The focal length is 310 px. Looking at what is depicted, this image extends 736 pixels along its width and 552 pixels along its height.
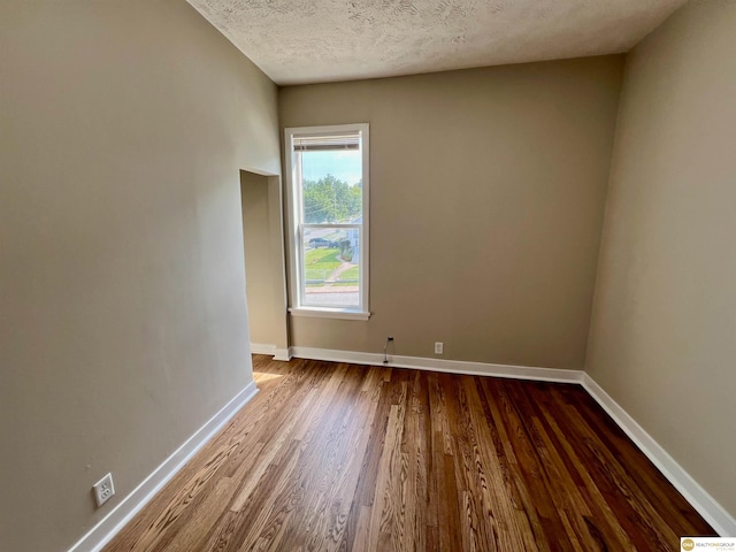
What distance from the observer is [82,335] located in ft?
4.25

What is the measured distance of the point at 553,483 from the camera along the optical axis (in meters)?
1.74

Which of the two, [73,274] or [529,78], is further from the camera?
[529,78]

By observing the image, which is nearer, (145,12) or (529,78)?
(145,12)

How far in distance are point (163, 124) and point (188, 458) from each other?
195cm

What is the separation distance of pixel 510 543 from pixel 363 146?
2862 mm

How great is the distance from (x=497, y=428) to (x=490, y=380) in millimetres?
712

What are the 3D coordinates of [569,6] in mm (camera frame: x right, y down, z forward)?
(1171, -1565, 1801)

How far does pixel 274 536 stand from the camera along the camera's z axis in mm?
1450

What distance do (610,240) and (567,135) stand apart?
910 mm

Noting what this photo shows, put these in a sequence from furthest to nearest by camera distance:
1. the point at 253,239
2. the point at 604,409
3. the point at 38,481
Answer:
the point at 253,239, the point at 604,409, the point at 38,481

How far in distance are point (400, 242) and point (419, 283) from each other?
0.43 m

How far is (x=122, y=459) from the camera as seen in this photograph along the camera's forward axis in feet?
4.93

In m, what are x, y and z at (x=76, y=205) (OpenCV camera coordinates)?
(-1.18, -0.29, 1.26)

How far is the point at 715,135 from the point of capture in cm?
158

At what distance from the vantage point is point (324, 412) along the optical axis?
2.41 meters

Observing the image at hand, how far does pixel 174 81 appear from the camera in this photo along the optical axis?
172 centimetres

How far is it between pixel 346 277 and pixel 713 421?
2.62 metres

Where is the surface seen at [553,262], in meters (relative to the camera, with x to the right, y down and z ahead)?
(1.60, -0.11, 2.68)

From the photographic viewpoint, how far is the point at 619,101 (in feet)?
7.83

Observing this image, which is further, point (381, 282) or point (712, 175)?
point (381, 282)

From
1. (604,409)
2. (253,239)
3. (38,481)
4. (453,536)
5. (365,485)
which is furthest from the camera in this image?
(253,239)

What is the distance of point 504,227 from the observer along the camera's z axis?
2709 millimetres
